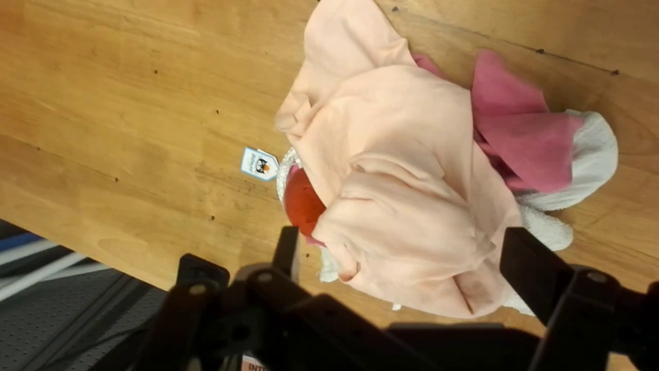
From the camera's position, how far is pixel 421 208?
28.3 cm

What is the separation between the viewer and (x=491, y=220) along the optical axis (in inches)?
13.11

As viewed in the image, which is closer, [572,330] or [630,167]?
[572,330]

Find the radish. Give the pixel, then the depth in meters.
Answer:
(303, 204), 0.393 meters

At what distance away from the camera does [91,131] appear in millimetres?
523

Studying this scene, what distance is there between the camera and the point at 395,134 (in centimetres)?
35.1

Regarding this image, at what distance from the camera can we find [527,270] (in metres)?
0.141

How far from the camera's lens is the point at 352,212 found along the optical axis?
0.313 meters

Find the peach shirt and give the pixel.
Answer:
[392,118]

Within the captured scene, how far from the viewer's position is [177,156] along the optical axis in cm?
50.0

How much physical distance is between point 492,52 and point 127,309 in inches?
49.83

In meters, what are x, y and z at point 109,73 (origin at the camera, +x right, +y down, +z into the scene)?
(-0.285, -0.148, 0.487)

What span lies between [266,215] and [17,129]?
400 millimetres

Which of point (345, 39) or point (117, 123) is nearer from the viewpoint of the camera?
point (345, 39)

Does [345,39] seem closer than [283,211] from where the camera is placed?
Yes

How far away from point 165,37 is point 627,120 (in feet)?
1.646

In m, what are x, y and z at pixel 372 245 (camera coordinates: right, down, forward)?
(0.034, 0.047, 0.309)

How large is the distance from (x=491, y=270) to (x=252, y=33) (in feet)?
1.144

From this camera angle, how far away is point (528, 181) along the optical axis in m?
0.310
